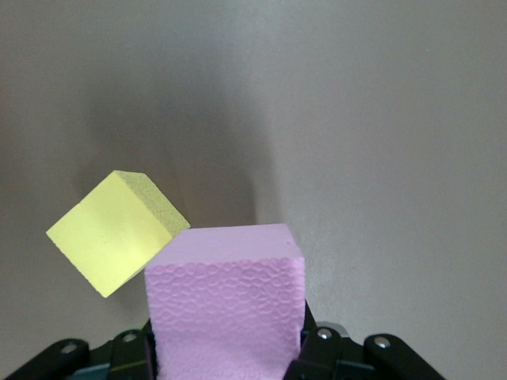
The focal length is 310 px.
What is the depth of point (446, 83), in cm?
25.6
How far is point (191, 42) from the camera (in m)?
0.254
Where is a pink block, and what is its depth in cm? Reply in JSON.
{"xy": [226, 305], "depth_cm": 11.9}
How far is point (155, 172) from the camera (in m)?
0.254
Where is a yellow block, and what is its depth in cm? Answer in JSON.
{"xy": [111, 237], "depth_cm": 19.6}
